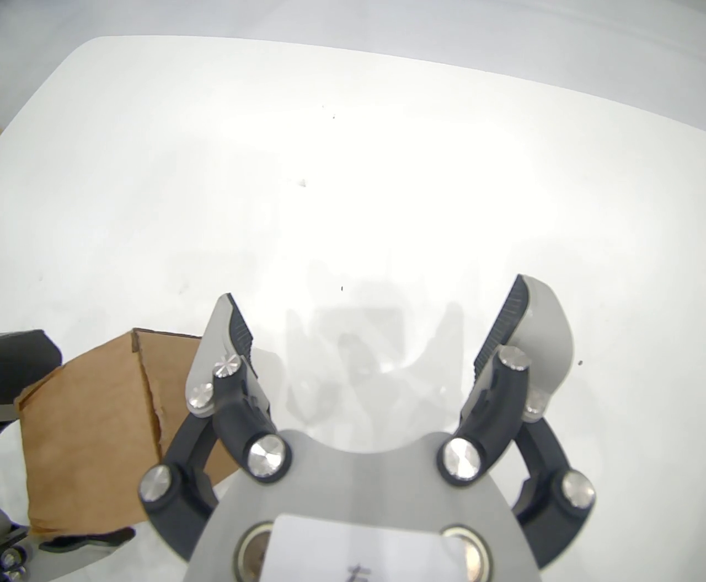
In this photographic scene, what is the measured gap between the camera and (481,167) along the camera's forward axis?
9.05 inches

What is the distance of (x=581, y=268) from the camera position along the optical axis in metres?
0.20

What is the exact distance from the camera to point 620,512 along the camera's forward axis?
5.82 inches

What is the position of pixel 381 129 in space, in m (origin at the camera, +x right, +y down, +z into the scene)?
(0.019, -0.145, 0.252)

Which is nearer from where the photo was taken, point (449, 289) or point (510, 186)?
point (449, 289)

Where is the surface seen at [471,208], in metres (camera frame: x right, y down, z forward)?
(0.090, -0.060, 0.219)

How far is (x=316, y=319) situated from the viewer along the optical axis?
0.659 ft

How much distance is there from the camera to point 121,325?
0.697 feet

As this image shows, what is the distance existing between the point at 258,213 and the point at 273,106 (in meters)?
0.13

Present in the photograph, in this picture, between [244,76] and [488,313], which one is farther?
[244,76]

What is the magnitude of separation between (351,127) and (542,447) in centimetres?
27.5

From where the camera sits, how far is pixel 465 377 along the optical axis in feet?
0.59

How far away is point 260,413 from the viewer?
7.5 centimetres

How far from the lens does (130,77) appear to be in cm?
32.1

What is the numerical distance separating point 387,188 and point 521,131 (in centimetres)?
13.4

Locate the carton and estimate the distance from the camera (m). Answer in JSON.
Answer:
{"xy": [94, 429], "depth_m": 0.112}

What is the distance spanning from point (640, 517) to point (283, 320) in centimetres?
26.4

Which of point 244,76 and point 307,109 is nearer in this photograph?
point 307,109
